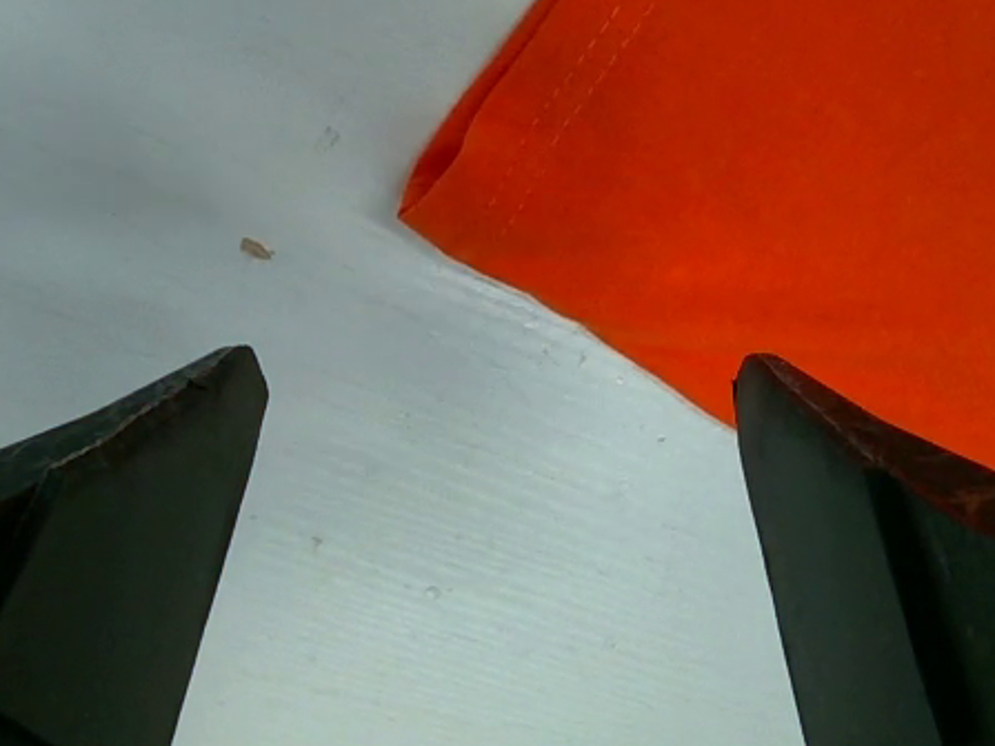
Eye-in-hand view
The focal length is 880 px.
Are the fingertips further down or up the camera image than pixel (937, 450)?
up

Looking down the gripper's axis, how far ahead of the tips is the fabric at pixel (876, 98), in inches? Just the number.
2.5

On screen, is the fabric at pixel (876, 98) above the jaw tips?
yes

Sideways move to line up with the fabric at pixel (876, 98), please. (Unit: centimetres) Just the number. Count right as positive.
+7.9

